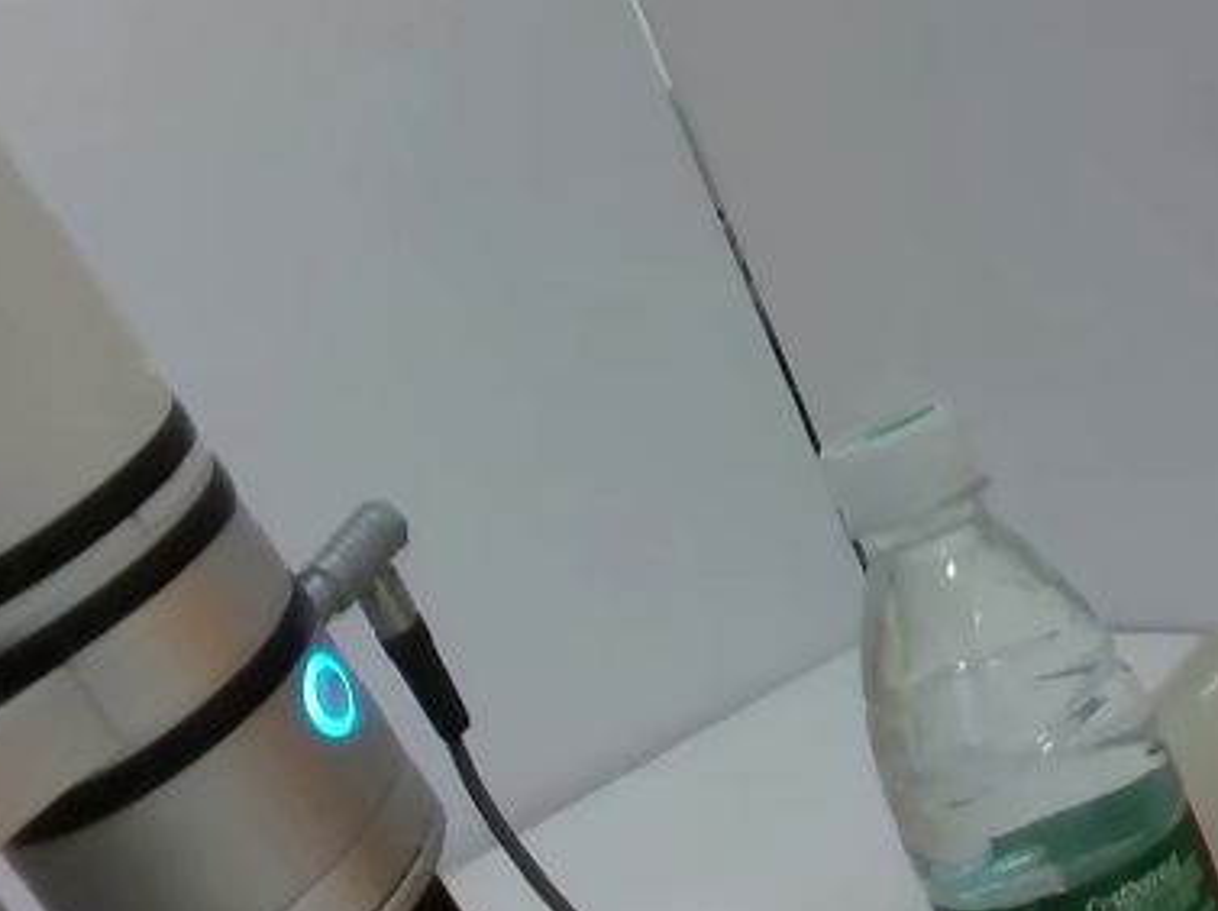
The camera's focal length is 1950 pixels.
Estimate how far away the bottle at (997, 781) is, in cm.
40.4
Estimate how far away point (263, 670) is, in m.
0.35
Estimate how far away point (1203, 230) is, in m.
0.71
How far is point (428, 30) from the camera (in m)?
0.95
